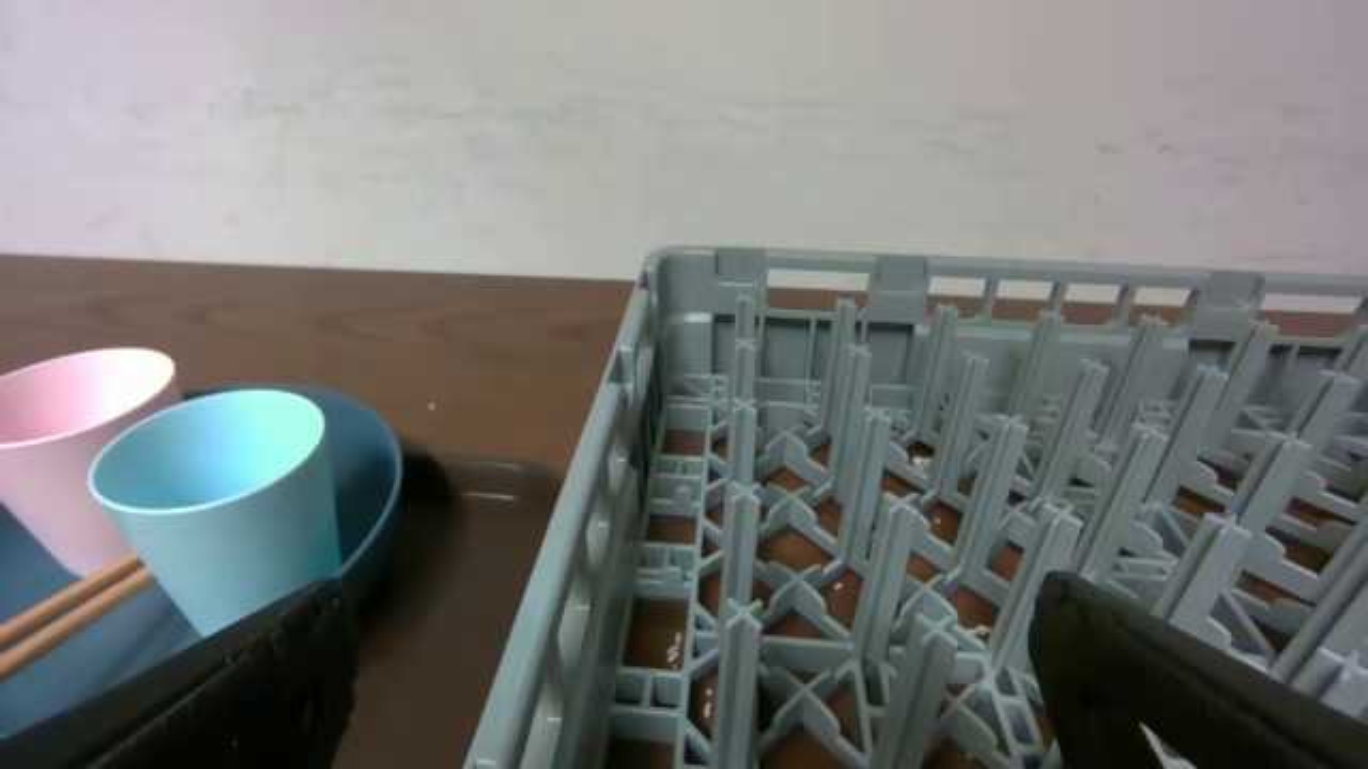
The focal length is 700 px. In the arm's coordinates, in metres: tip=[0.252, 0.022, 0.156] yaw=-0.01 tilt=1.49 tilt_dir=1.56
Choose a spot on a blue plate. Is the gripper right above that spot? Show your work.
Blue plate: at (140, 633)
Where the gripper would land: below the image
Offset right in the image: about -0.224 m
Offset up in the image: about 0.129 m
Image right, in the arm's axes = (cos(yaw), sin(yaw)) = (cos(-0.01), sin(-0.01)) = (1.000, -0.010)
Image up, in the arm's axes = (-sin(yaw), cos(yaw)) = (0.010, 1.000)
Move = offset right * image right + offset up * image up = -0.224 * (1.000, -0.010) + 0.129 * (0.010, 1.000) = (-0.223, 0.131) m
New position = tip + move = (0.252, 0.022) + (-0.223, 0.131) = (0.029, 0.153) m
Distance to move = sqrt((-0.223)^2 + 0.131^2) = 0.259 m
Lined up (within 0.02 m)? 0.259 >= 0.02, so no
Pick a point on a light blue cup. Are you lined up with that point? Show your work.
Light blue cup: at (210, 481)
Where the gripper would land: below the image
Offset right in the image: about -0.196 m
Offset up in the image: about 0.161 m
Image right, in the arm's axes = (cos(yaw), sin(yaw)) = (cos(-0.01), sin(-0.01)) = (1.000, -0.010)
Image up, in the arm's axes = (-sin(yaw), cos(yaw)) = (0.010, 1.000)
Move = offset right * image right + offset up * image up = -0.196 * (1.000, -0.010) + 0.161 * (0.010, 1.000) = (-0.194, 0.163) m
New position = tip + move = (0.252, 0.022) + (-0.194, 0.163) = (0.058, 0.185) m
Distance to move = sqrt((-0.194)^2 + 0.163^2) = 0.253 m
Lined up (within 0.02 m)? 0.253 >= 0.02, so no
